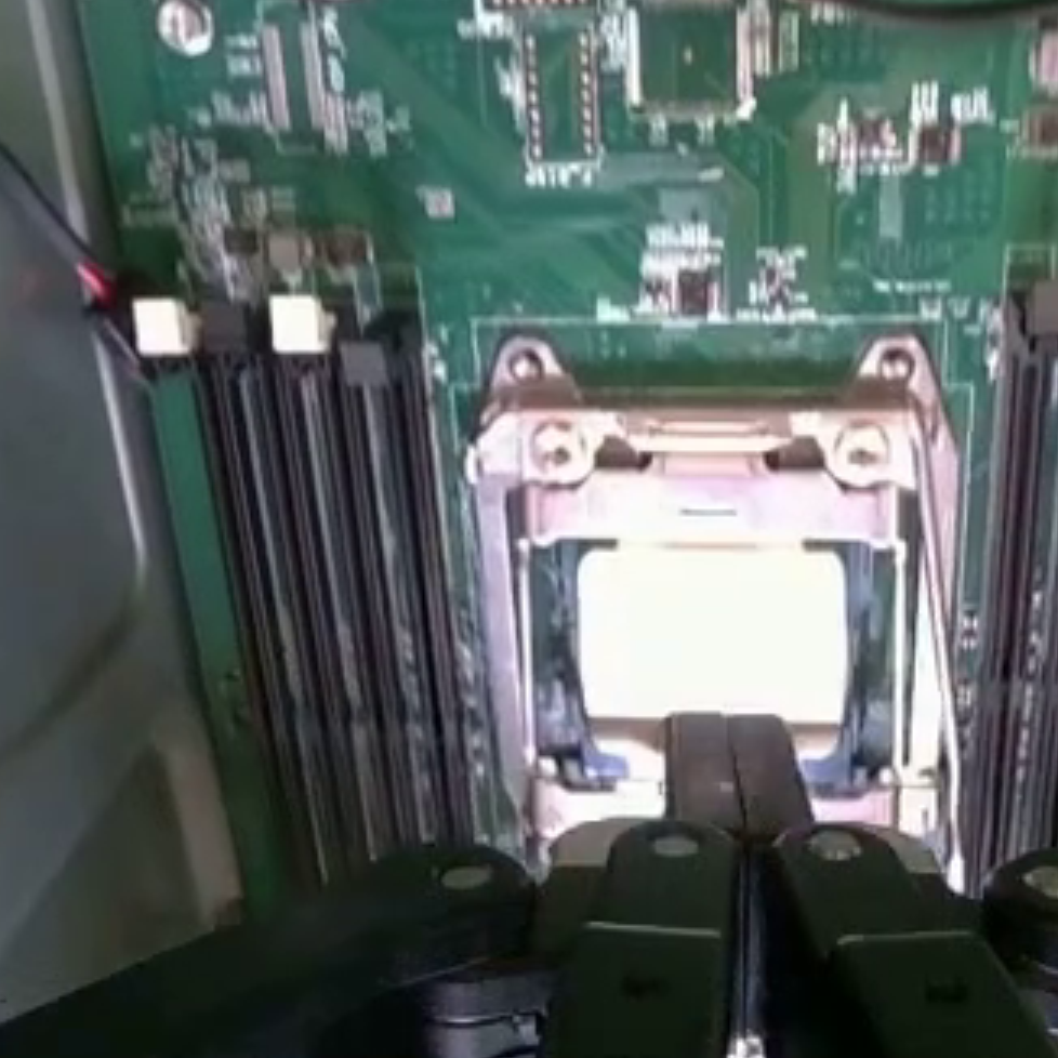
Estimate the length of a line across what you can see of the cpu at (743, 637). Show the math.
Real size: about 4.3 cm
Edge pixels: (579, 637), (848, 637)
Apparent size = 848 - 579 = 269 px
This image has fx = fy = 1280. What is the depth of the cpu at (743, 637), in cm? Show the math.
Depth = focal length * real size / apparent size = 1280 * 4.3 / 269 = 20.5 cm
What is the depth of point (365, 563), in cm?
21.1
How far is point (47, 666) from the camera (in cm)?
18.6
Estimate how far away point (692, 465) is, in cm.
19.8
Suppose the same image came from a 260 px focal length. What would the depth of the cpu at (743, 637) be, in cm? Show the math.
Depth = focal length * real size / apparent size = 260 * 4.3 / 269 = 4.2 cm
